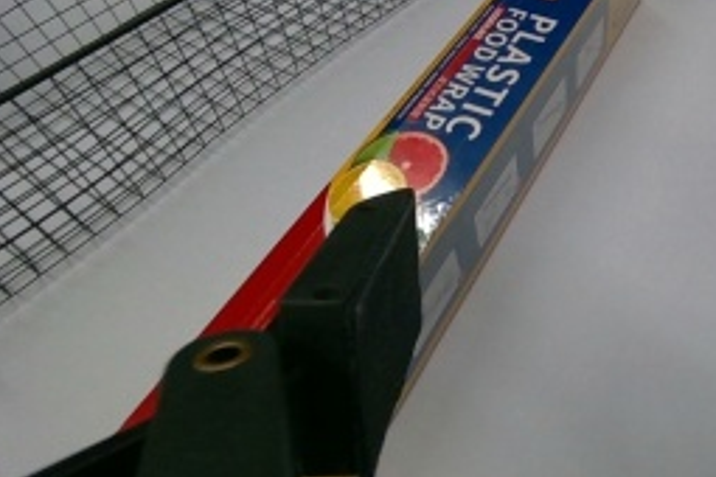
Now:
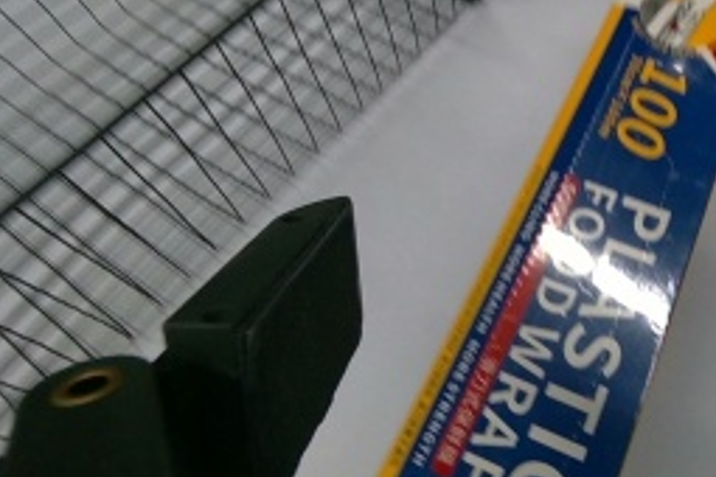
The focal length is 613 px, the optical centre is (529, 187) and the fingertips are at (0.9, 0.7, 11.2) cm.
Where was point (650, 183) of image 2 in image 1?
[547, 8]
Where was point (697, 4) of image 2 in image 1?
out of view
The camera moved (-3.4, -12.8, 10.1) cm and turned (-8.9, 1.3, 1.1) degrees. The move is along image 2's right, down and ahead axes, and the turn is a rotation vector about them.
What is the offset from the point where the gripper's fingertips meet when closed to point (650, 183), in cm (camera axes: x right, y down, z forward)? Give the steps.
In image 1: (547, 8)
Lens distortion: small
Corrected for the turn = (547, 8) rotated by (8.9, -1.3, -1.1) degrees = (529, -101)
Shift in y = -101 - 183 = -284 px
Pixels from centre = -101 - 187 = -288 px
Depth = (focal length · move down - pixels from centre · move ahead) / shift = (613 · (-12.8) - (-288) · 10.1) / (-284) = (-7846.4 - (-2908.8)) / (-284) = -4937.6 / (-284) = 17.4 cm
Right of the camera = (x - centre x) · depth / focal length = (650 - 529) · 17.4 / 613 = 3.4 cm
Down from the camera = (y - centre y) · depth / focal length = (183 - 187) · 17.4 / 613 = -0.1 cm
Offset = (right, down, depth) - fingertips = (3.4, -0.1, 17.4) - (0.9, 0.7, 11.2) = (2.5, -0.8, 6.2) cm
Would closing now pinch that exact spot? no
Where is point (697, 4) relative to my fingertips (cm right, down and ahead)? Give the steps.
In image 1: out of view, so can't triangulate
Estimated depth ≈ 20.9 cm
Right of the camera = (x - centre x) · depth / focal length = (697 - 529) · 20.9 / 613 = 5.7 cm
Down from the camera = (y - centre y) · depth / focal length = (4 - 187) · 20.9 / 613 = -6.2 cm
Offset = (right, down, depth) - fingertips = (5.7, -6.2, 20.9) - (0.9, 0.7, 11.2) = (4.8, -6.9, 9.7) cm
Would closing now pinch that exact spot? no
